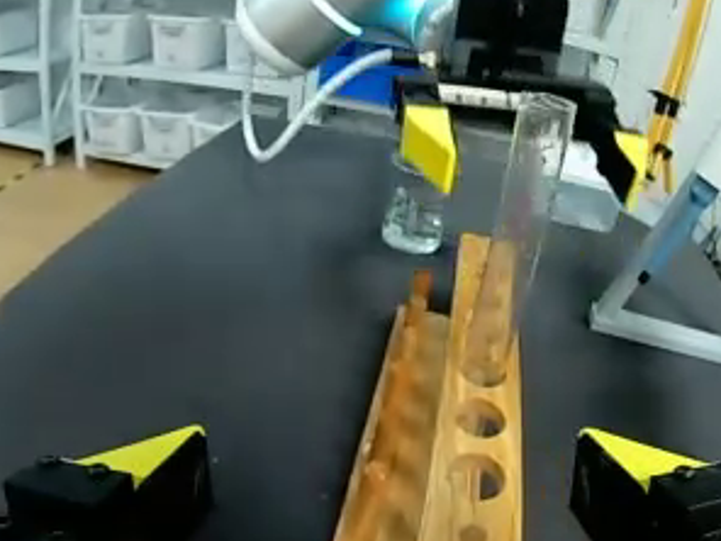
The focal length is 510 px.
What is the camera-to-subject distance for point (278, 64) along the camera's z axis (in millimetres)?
437

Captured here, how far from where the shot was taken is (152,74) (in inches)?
78.13

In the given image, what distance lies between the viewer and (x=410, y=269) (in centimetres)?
45.6

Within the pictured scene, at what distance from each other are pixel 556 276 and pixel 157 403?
0.376 metres

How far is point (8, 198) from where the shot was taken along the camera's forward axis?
1.973m

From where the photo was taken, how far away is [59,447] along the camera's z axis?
24.5 centimetres

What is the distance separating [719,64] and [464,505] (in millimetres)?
2577

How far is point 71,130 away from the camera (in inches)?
95.05

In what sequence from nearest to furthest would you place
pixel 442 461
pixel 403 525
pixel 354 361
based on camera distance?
1. pixel 442 461
2. pixel 403 525
3. pixel 354 361

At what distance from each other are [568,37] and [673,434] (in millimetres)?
1681

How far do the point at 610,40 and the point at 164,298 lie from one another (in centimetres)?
216.2

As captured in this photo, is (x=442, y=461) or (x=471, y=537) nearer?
(x=471, y=537)

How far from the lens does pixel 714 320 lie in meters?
0.440

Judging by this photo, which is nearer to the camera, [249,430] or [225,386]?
[249,430]

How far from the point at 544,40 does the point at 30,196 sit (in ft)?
7.859

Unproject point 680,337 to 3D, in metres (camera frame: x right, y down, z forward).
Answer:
(0.281, 0.061, 0.388)

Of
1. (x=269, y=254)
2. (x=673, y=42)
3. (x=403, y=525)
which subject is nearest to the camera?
(x=403, y=525)

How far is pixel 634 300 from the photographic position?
45.6cm

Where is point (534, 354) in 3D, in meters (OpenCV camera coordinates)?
(0.132, 0.065, 0.373)

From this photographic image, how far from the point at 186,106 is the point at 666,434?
2287 mm

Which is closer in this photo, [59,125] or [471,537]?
[471,537]

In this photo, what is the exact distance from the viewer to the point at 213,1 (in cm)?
222.8

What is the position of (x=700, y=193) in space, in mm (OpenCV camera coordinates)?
(225, -50, 286)
